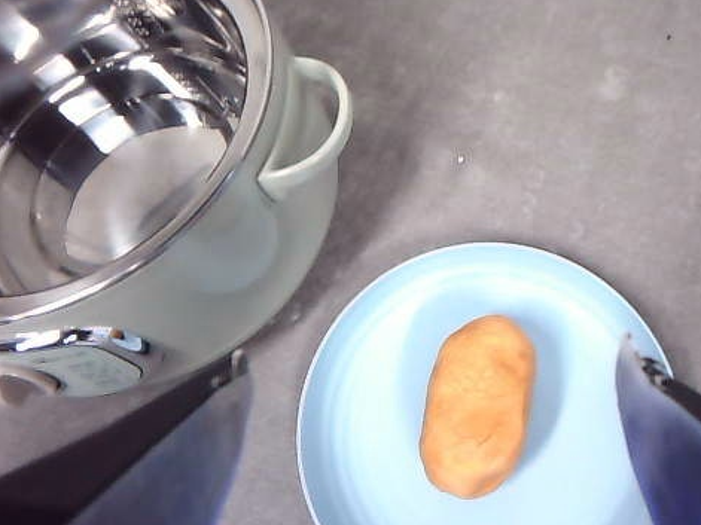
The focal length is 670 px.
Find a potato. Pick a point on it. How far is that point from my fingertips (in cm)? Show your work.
Where the fingertips would meet: at (436, 369), depth ≈ 13.4 cm
Potato: at (477, 406), depth ≈ 32.1 cm
Forward = object depth - fingertip depth = 32.1 - 13.4 = 18.7 cm
Right of the fingertips ≈ 1.9 cm
Down from the fingertips ≈ 5.4 cm
Straight-line distance = sqrt(forward^2 + right^2 + down^2) = sqrt(18.7^2 + 1.9^2 + 5.4^2) = 19.6 cm
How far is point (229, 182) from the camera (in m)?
0.302
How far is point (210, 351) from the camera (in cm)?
36.3
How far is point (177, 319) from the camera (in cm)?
32.7
